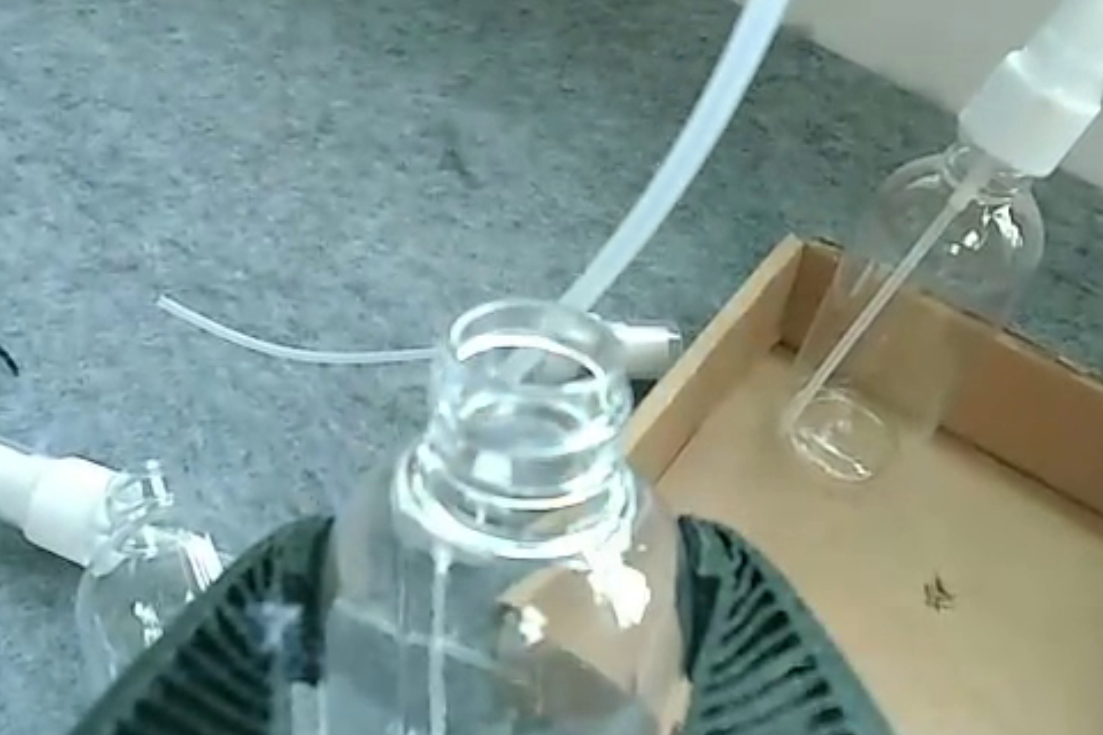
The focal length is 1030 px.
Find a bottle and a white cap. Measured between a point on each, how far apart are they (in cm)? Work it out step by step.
Bottle: pixel (950, 235), depth ≈ 24.0 cm
White cap: pixel (1035, 106), depth ≈ 21.4 cm
Gap across the image ≈ 2.4 cm
Depth gap = 24.0 − 21.4 = 2.6 cm
Straight-line distance = √(gap across the image² + depth gap²) = √(2.4² + 2.6²) = 3.5 cm
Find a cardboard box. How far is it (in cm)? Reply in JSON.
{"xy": [1030, 589], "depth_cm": 28.0}
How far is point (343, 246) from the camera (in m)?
0.34
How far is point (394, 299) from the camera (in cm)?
32.2
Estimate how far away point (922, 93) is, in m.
0.45
